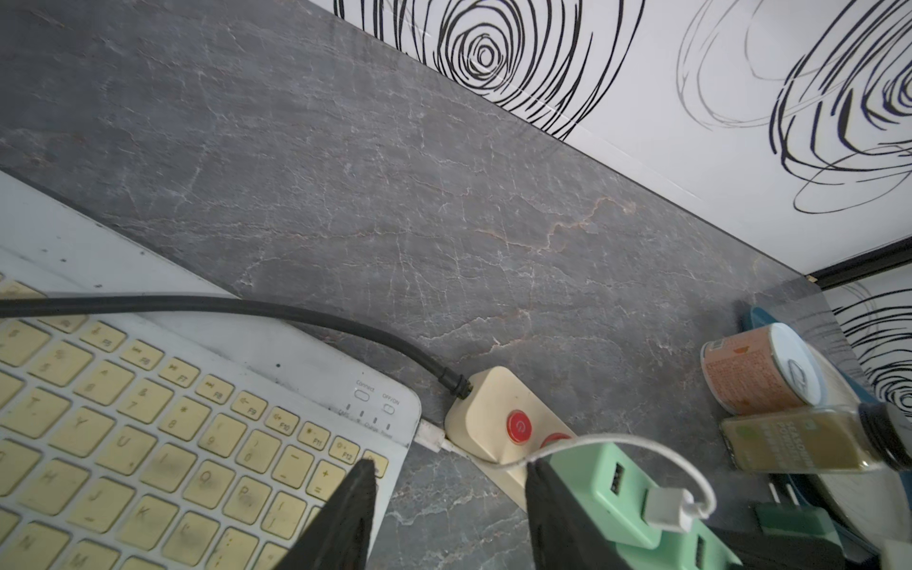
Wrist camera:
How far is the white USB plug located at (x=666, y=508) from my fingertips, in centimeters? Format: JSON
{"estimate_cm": 10.1}
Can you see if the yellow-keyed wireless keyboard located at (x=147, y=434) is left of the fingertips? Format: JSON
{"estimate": true}
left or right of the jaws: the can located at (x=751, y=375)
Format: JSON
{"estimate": "right"}
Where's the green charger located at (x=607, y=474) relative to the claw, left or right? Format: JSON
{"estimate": "right"}
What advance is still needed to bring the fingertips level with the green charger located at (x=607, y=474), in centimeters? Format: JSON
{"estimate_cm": 2.7}
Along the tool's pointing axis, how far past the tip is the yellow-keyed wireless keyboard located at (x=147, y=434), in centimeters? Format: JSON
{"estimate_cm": 3.2}
